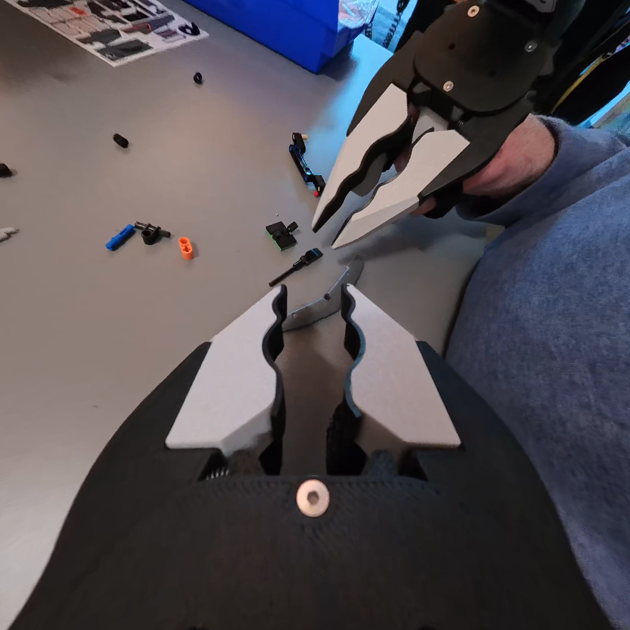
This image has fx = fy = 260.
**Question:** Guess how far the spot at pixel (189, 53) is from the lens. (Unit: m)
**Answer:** Around 0.311 meters.

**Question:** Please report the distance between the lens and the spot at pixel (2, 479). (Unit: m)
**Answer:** Around 0.124 meters.

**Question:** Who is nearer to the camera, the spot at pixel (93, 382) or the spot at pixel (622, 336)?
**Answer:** The spot at pixel (622, 336).

